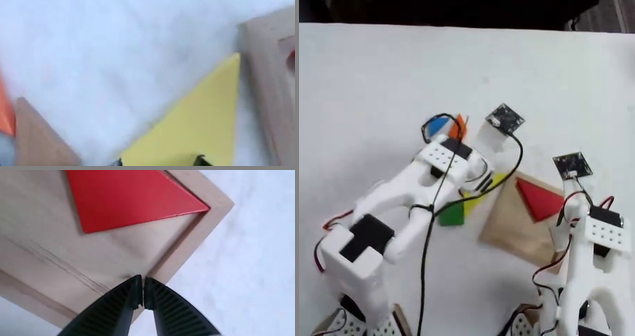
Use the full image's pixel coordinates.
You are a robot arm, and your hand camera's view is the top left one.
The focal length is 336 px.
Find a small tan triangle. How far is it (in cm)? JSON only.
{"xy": [39, 153], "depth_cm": 12.8}
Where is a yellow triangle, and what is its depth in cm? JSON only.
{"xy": [199, 131], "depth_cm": 13.0}
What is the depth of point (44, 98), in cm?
13.1
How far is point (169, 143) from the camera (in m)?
0.131
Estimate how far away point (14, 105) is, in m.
0.131
